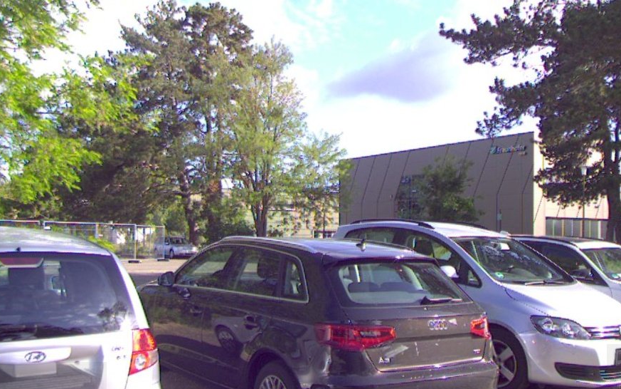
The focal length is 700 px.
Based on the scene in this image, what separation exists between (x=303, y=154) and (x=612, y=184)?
19.8 metres

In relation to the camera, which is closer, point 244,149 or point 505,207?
point 244,149

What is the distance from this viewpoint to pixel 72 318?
3.83m

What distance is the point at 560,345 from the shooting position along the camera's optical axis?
6.39 m

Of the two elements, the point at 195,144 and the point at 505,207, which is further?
the point at 505,207

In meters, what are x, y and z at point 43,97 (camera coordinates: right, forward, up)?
(-3.66, 9.48, 1.26)

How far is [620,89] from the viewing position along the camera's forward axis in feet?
53.8

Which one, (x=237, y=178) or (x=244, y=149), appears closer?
(x=244, y=149)

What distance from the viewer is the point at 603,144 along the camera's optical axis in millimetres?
43480

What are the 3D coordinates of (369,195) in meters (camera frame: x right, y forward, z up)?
(6.39, 76.90, -0.12)

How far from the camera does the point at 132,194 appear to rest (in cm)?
4618

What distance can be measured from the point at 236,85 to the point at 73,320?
2004 inches

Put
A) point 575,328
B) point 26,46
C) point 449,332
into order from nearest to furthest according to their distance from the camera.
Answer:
point 449,332
point 575,328
point 26,46

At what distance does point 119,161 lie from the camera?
47.6m

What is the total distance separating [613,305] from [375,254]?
323cm

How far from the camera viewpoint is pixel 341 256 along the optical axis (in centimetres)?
485

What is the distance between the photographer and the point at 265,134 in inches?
1764

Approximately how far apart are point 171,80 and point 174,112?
2156mm

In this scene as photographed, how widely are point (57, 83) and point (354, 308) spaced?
22.1 feet

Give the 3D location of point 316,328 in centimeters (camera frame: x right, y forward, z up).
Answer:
(4, 458, -85)

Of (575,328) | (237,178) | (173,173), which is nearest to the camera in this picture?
(575,328)

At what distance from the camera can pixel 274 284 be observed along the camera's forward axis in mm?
5058

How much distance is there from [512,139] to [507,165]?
7.09 feet
